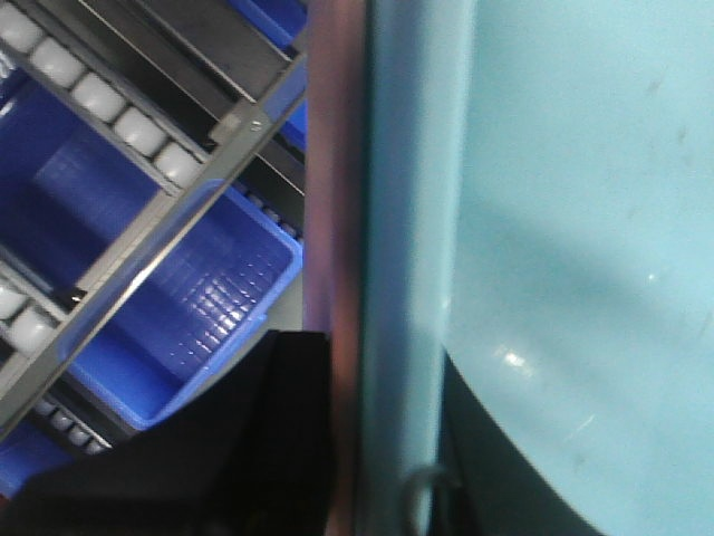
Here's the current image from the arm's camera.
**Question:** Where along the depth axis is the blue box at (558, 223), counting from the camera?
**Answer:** The camera is 19.2 cm from the blue box at (558, 223).

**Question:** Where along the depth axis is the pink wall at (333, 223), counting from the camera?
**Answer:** The camera is 9.4 cm from the pink wall at (333, 223).

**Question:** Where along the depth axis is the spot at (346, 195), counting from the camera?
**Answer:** The camera is 8.9 cm from the spot at (346, 195).

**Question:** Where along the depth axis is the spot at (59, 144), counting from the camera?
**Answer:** The camera is 96.8 cm from the spot at (59, 144).

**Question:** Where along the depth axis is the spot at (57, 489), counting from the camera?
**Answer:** The camera is 5.5 cm from the spot at (57, 489).

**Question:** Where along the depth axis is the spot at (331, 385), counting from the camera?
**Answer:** The camera is 9.6 cm from the spot at (331, 385).

